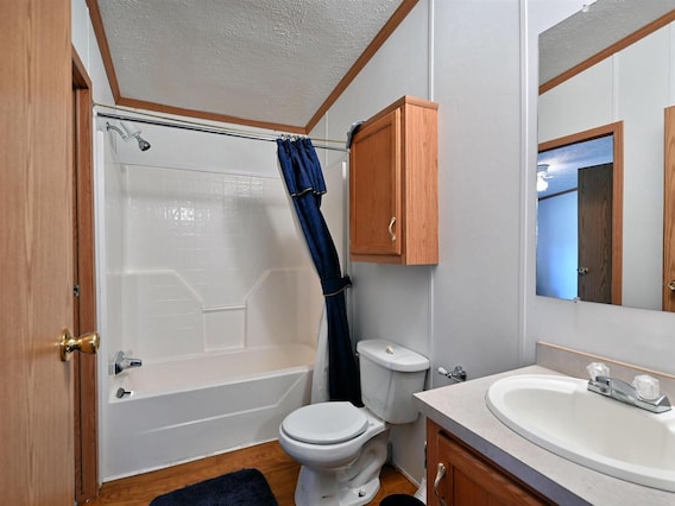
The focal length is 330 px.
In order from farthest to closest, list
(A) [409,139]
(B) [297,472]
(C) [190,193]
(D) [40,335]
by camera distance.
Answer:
(C) [190,193] > (B) [297,472] > (A) [409,139] > (D) [40,335]

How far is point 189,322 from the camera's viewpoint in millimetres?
2654

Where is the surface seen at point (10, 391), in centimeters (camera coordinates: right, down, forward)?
(-48, 20, 47)

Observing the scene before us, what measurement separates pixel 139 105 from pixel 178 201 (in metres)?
0.78

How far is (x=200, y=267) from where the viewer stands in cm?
272

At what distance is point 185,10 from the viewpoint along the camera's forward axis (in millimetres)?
1633

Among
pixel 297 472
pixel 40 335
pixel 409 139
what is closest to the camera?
pixel 40 335

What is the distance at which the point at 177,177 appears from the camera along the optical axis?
2646mm

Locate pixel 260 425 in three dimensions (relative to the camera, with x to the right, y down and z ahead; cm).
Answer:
(-50, 113, 213)

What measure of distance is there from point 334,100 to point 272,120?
0.69 m

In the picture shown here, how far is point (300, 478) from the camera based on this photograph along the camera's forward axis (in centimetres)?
163

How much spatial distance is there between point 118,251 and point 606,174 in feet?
8.52

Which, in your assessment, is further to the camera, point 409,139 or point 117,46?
point 117,46

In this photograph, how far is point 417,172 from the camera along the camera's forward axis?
1.49 metres

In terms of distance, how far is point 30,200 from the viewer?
0.54 meters

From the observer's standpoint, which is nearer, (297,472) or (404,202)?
(404,202)

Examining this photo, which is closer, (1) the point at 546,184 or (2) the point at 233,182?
(1) the point at 546,184

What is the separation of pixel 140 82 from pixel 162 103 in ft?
1.04

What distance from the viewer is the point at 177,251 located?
264cm

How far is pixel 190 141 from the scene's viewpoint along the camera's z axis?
8.89ft

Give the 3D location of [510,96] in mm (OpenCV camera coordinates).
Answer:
(634, -575, 1227)

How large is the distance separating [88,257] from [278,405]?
1.43 m

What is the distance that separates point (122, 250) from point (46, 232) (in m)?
2.06
